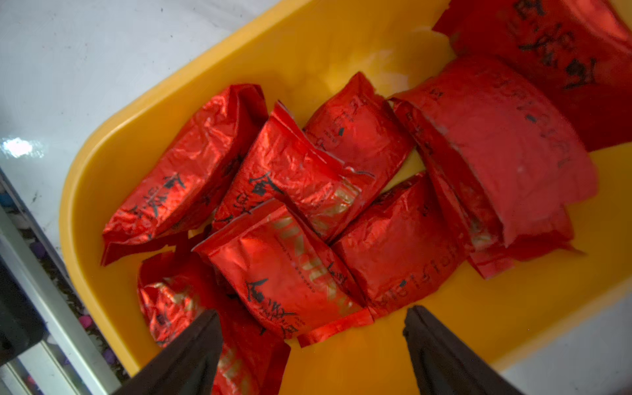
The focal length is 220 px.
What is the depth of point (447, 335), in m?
0.076
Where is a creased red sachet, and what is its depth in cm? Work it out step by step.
Position in the image: (174, 199)
Edge pixels: (131, 253), (261, 90)
Apparent span = √((261 − 131)² + (253 − 90)²) = 208 px
Physical span ≈ 8.8 cm
Depth = focal length × physical span / apparent span = 220 × 8.8 / 208 = 9.3 cm
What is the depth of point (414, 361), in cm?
9.3
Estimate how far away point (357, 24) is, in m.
0.107
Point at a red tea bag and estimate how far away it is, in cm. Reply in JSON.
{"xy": [400, 252], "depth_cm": 12.8}
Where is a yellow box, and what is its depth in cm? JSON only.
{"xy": [299, 51], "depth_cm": 10.1}
